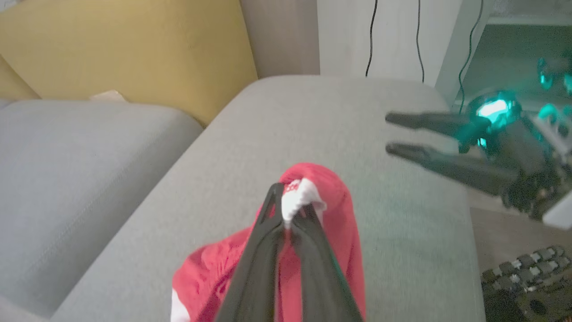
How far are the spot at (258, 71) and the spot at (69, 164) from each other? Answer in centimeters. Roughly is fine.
~66 cm
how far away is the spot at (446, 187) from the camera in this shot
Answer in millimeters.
~324 mm
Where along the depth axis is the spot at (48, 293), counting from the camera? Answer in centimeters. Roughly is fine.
~38 cm
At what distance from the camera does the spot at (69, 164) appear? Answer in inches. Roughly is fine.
~20 in
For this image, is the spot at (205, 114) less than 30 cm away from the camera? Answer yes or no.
no
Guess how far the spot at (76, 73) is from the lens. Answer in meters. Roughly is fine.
~0.75 m
